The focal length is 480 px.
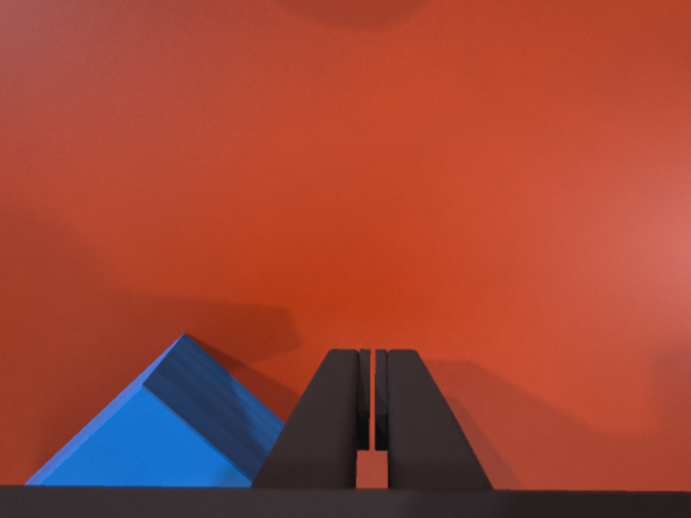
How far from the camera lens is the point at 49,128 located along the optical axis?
0.10m

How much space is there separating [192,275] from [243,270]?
0.44 inches

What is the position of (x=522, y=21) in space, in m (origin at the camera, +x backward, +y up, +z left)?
(-0.104, 0.052, -0.039)

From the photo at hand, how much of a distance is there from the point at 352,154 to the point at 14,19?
0.236 feet

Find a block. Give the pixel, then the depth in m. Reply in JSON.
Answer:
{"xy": [171, 431], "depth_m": 0.087}

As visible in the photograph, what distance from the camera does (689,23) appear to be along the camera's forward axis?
10.6 cm

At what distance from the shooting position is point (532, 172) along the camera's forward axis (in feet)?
0.36

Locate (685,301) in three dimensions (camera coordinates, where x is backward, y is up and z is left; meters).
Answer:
(-0.118, -0.011, -0.086)

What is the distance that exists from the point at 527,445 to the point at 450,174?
0.239 feet

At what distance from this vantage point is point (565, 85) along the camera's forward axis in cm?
10.7

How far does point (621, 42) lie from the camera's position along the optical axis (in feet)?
0.35

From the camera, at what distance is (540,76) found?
106 mm

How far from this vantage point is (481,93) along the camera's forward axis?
0.11m

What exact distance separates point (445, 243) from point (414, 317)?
19 millimetres

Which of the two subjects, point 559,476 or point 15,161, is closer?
point 15,161

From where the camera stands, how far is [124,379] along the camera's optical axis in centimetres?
11.4
